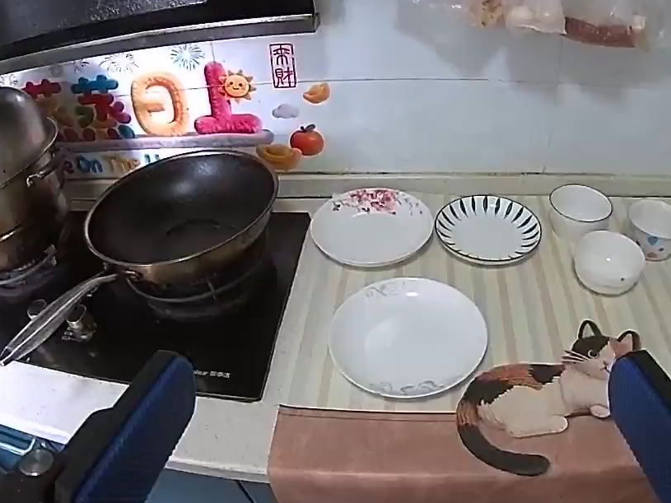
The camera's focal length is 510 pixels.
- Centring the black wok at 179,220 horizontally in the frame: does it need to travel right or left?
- right
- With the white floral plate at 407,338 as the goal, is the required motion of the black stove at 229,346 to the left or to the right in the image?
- right
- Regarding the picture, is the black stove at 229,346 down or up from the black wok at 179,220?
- down
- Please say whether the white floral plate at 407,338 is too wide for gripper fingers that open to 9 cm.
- yes
